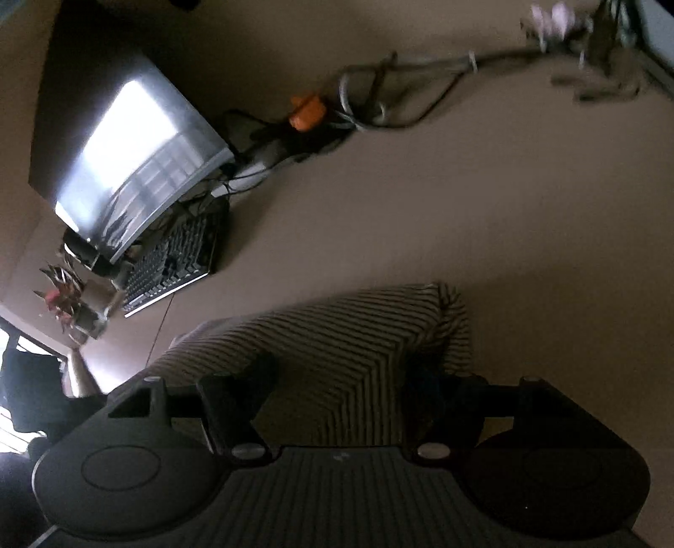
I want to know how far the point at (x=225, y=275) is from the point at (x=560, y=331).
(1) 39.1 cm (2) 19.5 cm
1
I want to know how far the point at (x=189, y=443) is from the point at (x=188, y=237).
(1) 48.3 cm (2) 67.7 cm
1
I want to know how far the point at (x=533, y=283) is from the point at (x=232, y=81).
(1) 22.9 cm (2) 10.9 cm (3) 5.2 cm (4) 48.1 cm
4
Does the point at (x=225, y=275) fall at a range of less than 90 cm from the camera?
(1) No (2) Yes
2
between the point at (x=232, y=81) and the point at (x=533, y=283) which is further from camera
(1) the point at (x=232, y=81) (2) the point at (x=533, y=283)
1
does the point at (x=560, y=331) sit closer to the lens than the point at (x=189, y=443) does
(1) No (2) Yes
1
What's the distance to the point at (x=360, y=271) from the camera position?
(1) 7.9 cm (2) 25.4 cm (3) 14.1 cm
2
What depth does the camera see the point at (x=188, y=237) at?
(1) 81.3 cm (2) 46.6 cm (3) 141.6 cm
2
